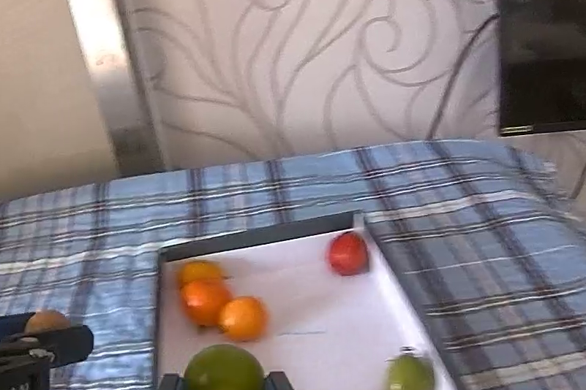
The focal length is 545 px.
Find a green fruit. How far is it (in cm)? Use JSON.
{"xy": [409, 379], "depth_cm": 30.4}
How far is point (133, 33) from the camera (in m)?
0.642
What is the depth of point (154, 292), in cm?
40.2
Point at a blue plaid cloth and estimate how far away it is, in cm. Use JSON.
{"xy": [37, 259], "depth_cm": 54.9}
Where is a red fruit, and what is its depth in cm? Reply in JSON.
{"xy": [348, 253], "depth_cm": 42.1}
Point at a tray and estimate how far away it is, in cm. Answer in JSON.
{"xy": [300, 286], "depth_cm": 42.9}
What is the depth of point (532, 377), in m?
0.307
